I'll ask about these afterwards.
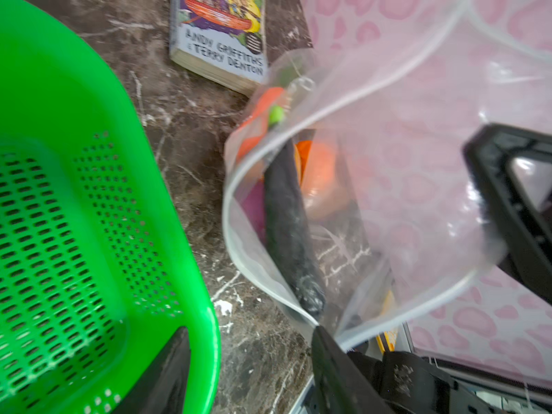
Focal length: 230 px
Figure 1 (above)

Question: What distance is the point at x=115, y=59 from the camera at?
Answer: about 9 inches

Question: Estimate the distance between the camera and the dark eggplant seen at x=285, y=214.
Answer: about 7 inches

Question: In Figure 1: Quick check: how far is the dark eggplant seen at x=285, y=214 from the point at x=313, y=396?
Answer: about 13 inches

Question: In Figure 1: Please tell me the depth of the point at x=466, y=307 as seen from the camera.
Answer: about 23 inches

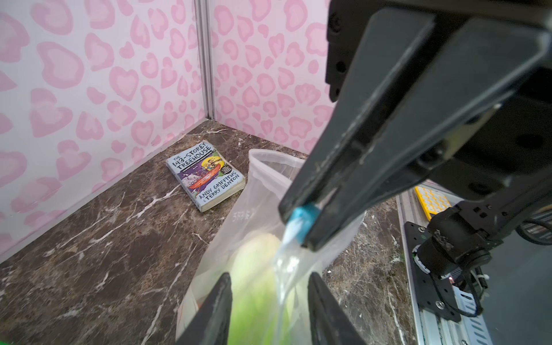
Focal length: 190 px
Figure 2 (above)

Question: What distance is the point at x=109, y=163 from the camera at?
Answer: about 20 inches

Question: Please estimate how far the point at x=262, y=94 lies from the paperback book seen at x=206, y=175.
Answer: about 14 inches

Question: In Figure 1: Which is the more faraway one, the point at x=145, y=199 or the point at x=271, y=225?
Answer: the point at x=271, y=225

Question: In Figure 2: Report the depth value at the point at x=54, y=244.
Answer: about 14 inches

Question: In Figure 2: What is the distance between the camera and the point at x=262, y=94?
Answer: about 28 inches

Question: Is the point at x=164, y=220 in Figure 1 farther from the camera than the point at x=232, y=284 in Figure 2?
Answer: yes

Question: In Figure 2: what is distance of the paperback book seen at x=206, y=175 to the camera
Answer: about 20 inches

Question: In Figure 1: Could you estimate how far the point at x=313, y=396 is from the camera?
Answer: about 14 inches

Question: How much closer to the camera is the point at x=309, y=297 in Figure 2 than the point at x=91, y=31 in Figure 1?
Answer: 5 inches

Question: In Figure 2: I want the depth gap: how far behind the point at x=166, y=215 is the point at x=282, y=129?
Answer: about 12 inches

